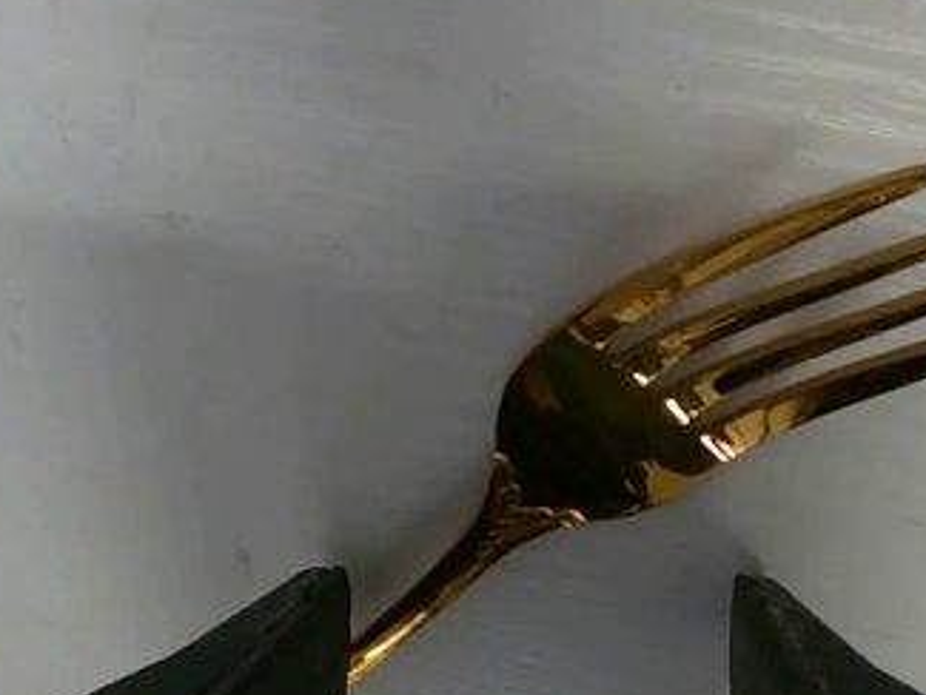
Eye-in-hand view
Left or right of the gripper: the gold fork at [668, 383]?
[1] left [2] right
2
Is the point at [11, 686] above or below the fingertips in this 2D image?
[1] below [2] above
1
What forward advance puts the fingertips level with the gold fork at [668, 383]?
0.8 centimetres
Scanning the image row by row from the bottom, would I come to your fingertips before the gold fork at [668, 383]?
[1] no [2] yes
2
